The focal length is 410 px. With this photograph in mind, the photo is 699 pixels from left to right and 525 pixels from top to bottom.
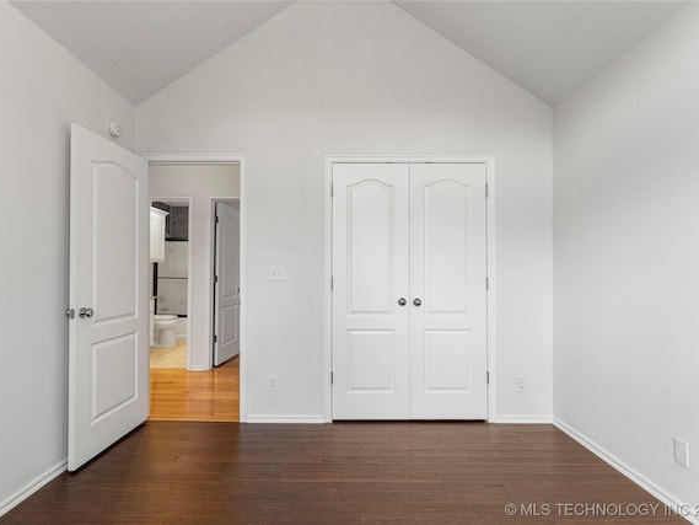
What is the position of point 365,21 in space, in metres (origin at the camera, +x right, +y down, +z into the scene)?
(0.12, -1.89, 3.21)

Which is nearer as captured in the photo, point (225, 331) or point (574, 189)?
point (574, 189)

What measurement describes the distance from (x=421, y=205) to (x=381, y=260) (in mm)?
529

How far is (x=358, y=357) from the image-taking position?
3.22m

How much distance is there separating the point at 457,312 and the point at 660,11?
2132mm

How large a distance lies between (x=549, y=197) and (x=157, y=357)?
504 cm

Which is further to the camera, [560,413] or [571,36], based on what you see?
[560,413]

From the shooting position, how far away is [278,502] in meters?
2.08

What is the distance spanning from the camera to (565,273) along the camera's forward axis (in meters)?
3.08

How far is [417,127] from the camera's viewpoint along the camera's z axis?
3.22 meters

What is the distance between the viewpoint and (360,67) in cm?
321

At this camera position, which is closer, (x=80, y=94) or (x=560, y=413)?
(x=80, y=94)

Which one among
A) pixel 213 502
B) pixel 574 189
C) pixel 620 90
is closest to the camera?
pixel 213 502

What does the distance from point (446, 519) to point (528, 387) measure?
5.23 feet

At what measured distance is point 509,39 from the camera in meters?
2.86

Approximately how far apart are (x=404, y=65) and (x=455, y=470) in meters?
2.89

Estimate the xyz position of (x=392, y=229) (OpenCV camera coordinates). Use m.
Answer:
(0.33, -0.26, 3.22)

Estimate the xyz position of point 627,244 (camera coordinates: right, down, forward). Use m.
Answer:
(1.63, -0.11, 2.46)

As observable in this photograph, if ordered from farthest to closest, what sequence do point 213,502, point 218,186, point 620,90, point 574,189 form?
point 218,186, point 574,189, point 620,90, point 213,502

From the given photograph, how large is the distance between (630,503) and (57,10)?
157 inches

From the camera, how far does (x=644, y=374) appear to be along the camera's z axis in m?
2.32

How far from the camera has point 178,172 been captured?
4733 millimetres

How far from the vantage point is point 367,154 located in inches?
126
